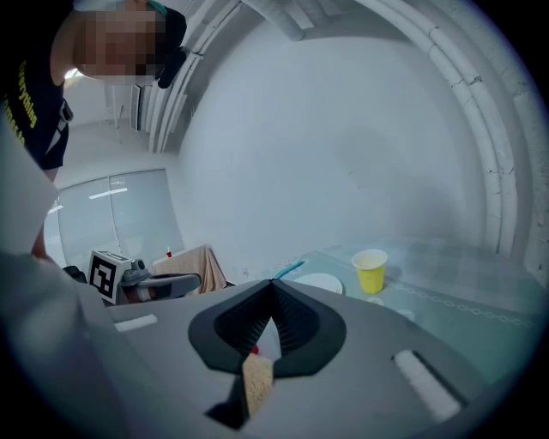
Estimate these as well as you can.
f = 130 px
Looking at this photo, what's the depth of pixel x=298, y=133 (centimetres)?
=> 65.8 centimetres.
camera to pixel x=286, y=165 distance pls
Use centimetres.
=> 76.3 centimetres.
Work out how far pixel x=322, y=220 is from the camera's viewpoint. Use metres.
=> 0.702 metres.
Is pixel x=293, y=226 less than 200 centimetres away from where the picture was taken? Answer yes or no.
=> Yes.
